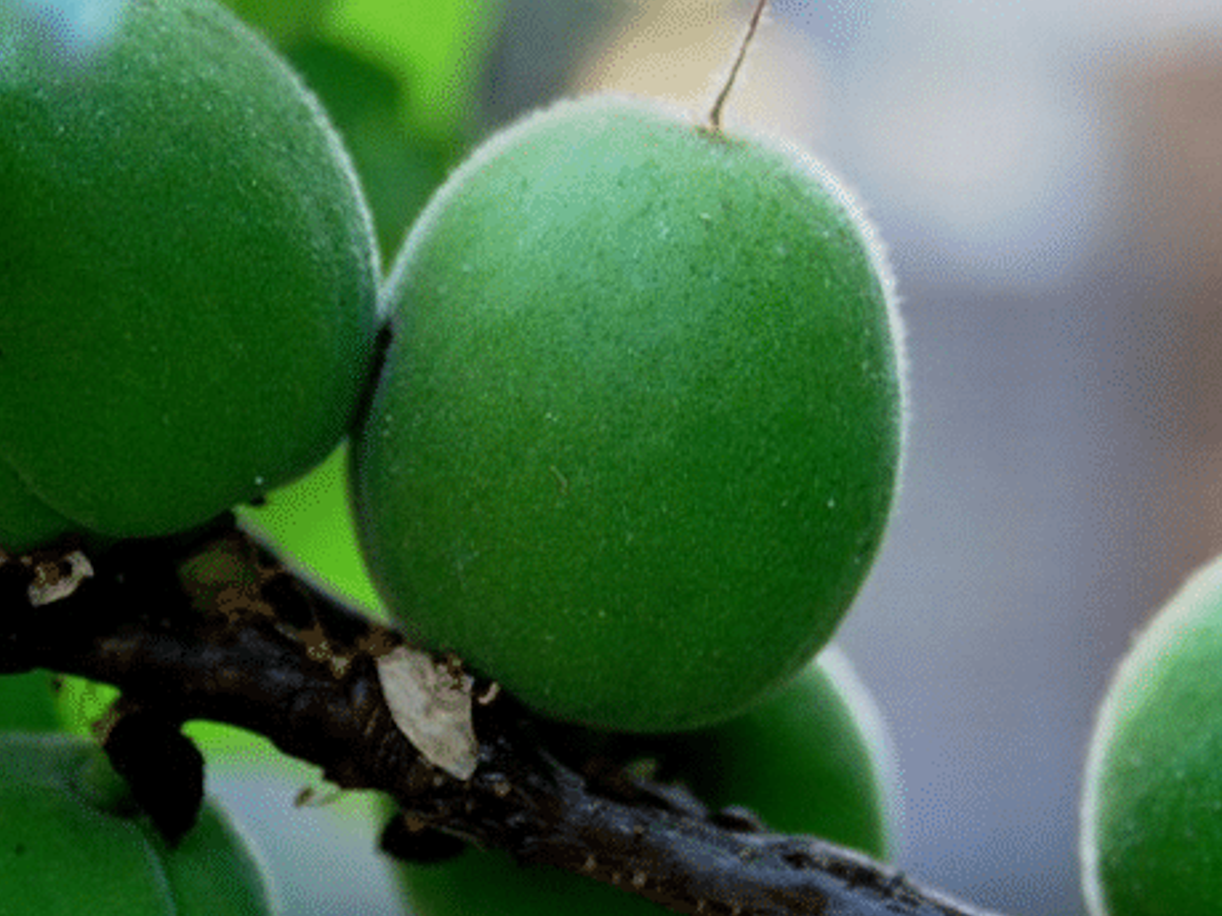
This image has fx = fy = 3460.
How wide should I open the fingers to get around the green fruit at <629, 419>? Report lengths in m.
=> 0.029 m
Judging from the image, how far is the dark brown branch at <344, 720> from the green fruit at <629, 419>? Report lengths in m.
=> 0.026 m
